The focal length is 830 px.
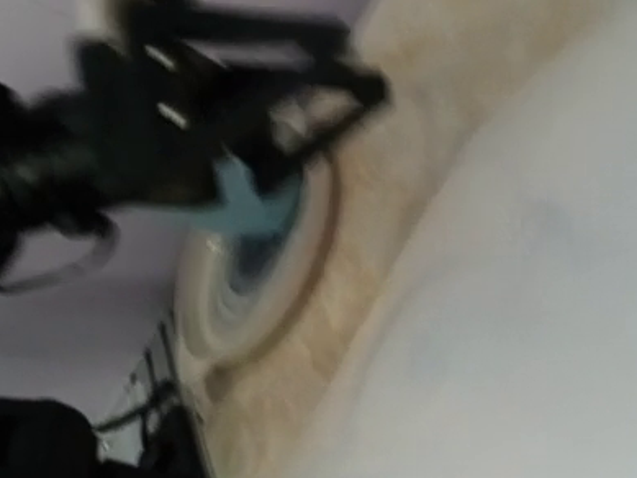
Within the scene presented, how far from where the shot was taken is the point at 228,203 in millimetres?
548

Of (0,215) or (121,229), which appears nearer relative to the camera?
(0,215)

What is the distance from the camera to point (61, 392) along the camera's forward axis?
2.502 feet

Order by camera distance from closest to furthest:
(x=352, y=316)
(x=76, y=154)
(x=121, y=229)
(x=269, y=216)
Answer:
(x=76, y=154), (x=352, y=316), (x=269, y=216), (x=121, y=229)

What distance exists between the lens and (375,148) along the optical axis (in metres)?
0.536

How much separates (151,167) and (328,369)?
0.245 meters

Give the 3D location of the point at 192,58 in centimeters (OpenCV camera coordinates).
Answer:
(-4.6, -6.5, 29.5)

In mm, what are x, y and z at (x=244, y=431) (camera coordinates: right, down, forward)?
(-48, 127, 547)

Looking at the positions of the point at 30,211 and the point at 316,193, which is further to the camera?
the point at 316,193

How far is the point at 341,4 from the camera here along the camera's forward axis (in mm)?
657

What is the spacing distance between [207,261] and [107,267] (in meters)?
0.100

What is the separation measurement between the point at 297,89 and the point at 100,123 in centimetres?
7.3

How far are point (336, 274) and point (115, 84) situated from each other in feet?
0.854

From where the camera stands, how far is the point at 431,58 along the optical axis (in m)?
0.518

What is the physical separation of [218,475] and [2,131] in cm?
30.8

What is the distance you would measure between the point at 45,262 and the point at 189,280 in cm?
12.7

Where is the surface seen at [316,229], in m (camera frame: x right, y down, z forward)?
(-0.001, -0.006, 0.543)

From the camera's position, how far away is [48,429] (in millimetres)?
504

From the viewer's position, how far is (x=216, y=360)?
57.5 cm

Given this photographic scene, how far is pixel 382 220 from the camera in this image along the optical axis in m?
0.499

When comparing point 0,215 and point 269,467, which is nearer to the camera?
point 0,215

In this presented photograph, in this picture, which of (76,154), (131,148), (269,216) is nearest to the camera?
(131,148)

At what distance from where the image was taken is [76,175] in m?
0.331
